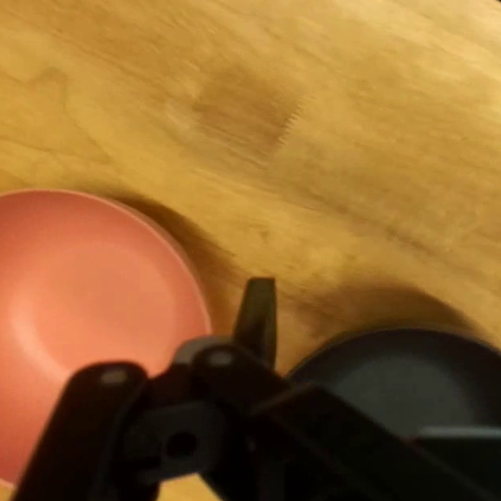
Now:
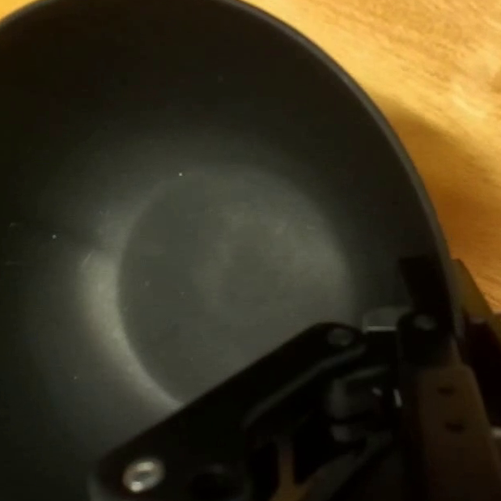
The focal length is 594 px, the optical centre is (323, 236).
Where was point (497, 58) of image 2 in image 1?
[194, 88]
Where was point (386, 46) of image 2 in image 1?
[118, 75]
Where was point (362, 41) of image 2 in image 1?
[101, 71]
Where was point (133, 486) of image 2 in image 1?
on the gripper
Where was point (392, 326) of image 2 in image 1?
on the gripper
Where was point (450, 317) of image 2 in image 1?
on the gripper
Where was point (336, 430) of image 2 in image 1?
on the gripper
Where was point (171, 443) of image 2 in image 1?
on the gripper
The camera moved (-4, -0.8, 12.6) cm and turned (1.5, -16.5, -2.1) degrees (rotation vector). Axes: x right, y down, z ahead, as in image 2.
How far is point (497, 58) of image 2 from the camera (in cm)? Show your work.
In image 1: (194, 88)
Lens distortion: small
Corrected for the turn = (194, 88) rotated by (-1.5, 16.5, 2.1) degrees = (372, 106)
Parallax in x = 372 - 497 = -125 px
Pixels from centre = 372 - 323 = 49 px
Depth = (focal length · move right - pixels from centre · move ahead) / parallax = (594 · (-4) - 49 · 12.6) / (-125) = (-2376 - 617.4) / (-125) = -2993.4 / (-125) = 23.9 cm
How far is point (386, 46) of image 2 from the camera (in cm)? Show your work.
In image 1: (118, 75)
Lens distortion: small
Corrected for the turn = (118, 75) rotated by (-1.5, 16.5, 2.1) degrees = (303, 96)
Parallax in x = 303 - 386 = -83 px
Pixels from centre = 303 - 323 = -20 px
Depth = (focal length · move right - pixels from centre · move ahead) / parallax = (594 · (-4) - (-20) · 12.6) / (-83) = (-2376 - (-252)) / (-83) = -2124 / (-83) = 25.6 cm
